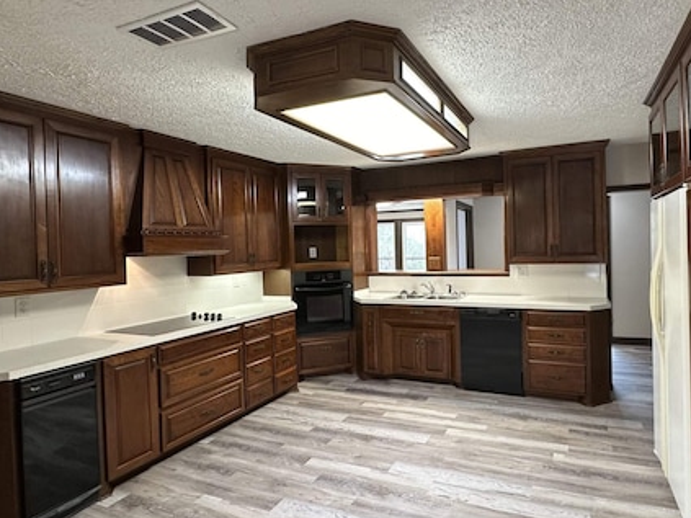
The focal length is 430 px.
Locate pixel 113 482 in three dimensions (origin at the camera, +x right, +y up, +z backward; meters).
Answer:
(-1.44, -1.42, -3.00)

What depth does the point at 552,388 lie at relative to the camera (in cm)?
381

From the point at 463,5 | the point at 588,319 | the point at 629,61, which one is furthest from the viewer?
the point at 588,319

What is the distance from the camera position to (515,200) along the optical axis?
423cm

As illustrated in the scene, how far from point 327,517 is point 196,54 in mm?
2491

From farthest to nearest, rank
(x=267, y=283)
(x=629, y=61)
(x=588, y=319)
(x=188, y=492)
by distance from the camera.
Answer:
(x=267, y=283)
(x=588, y=319)
(x=188, y=492)
(x=629, y=61)

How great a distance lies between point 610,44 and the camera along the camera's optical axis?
184cm

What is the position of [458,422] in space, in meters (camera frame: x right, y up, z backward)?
(0.98, -1.39, -3.56)

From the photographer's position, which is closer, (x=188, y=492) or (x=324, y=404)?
(x=188, y=492)

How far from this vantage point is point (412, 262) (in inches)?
255

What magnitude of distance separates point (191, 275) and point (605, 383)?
13.2ft

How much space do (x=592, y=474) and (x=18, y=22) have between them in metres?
3.74

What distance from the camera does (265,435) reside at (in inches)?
142

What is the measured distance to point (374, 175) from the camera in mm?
5186

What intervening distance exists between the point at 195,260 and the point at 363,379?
221cm

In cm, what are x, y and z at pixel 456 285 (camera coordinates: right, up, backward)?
(136, -31, -494)

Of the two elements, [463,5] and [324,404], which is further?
[324,404]

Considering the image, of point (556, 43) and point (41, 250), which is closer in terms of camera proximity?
point (556, 43)

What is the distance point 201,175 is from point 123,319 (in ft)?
4.50

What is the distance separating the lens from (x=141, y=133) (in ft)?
11.5

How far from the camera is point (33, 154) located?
9.35 ft

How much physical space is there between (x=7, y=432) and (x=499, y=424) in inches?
126

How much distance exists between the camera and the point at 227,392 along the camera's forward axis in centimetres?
385
